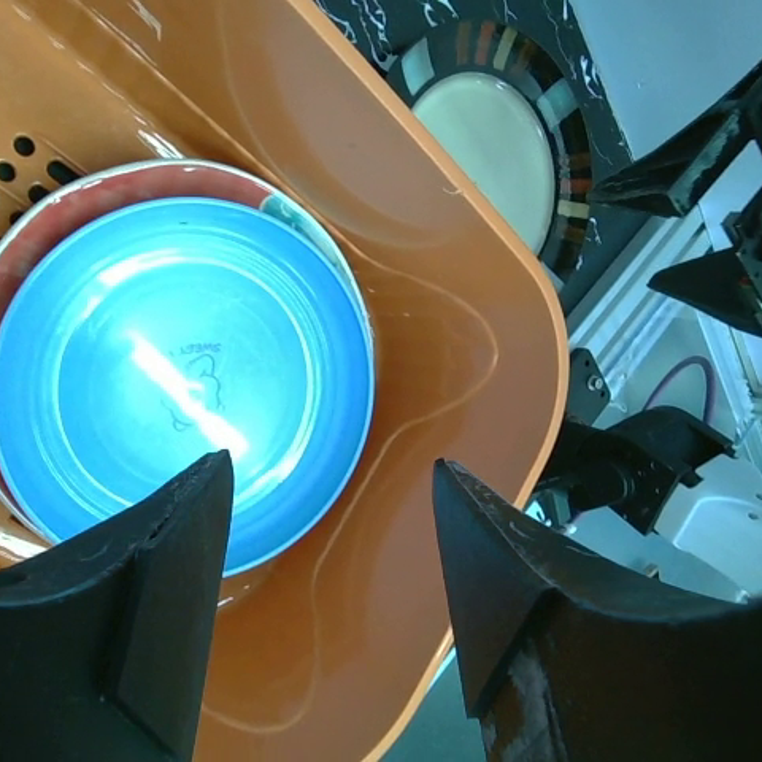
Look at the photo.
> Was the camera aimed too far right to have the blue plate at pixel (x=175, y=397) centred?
yes
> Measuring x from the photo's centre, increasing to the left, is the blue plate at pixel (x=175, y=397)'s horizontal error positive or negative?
positive
